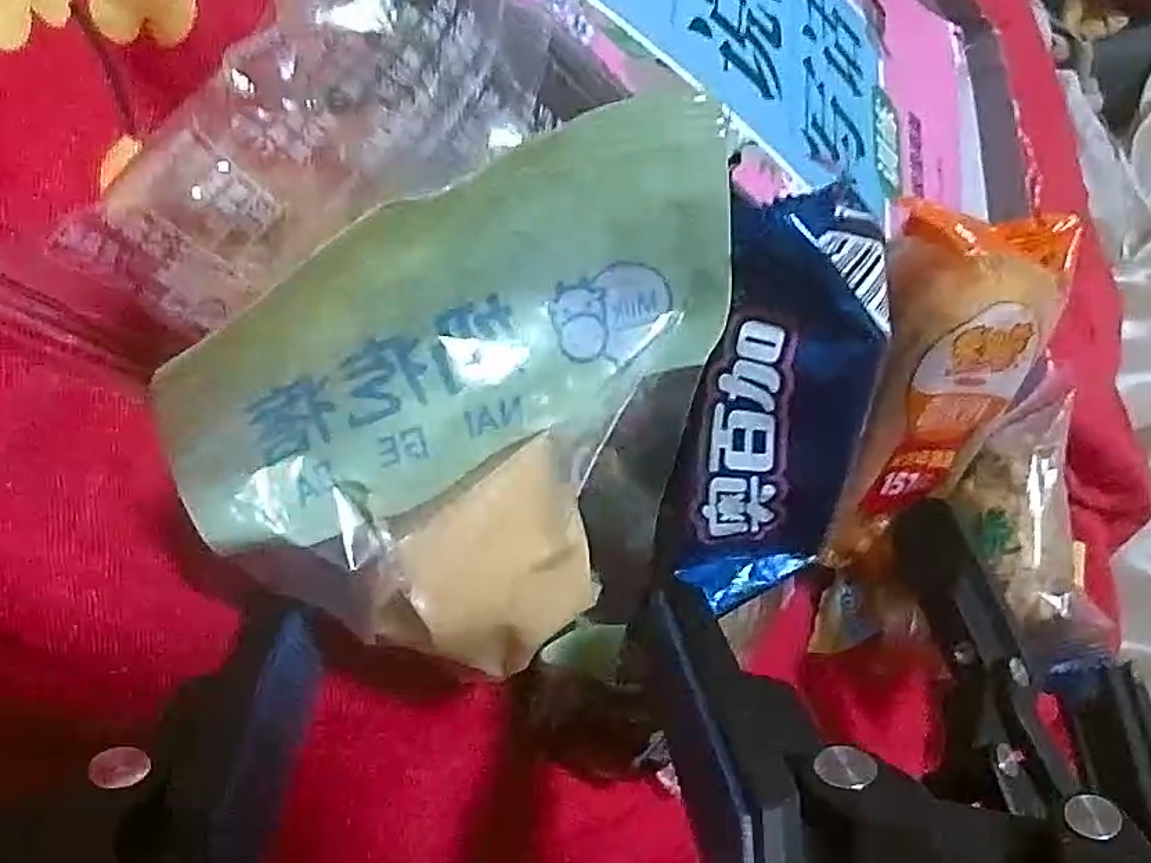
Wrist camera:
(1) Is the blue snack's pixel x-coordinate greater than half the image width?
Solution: yes
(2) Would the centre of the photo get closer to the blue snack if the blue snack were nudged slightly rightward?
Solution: no
